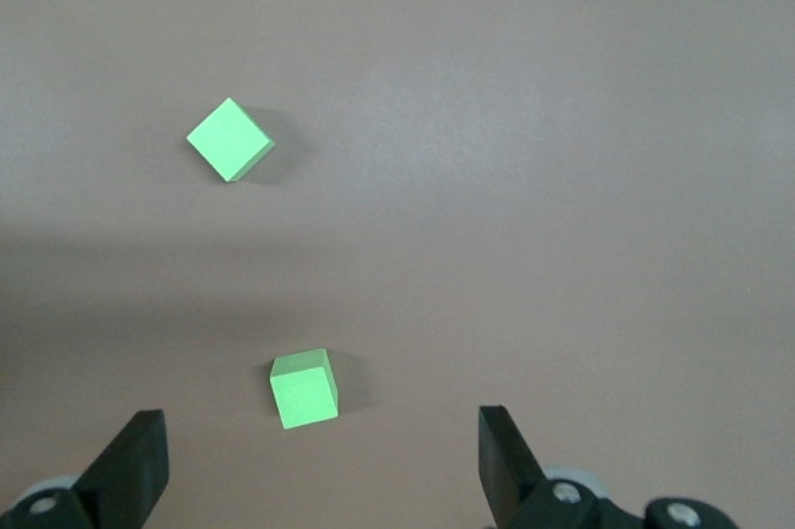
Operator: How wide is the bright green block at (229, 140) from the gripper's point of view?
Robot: 2.6 inches or so.
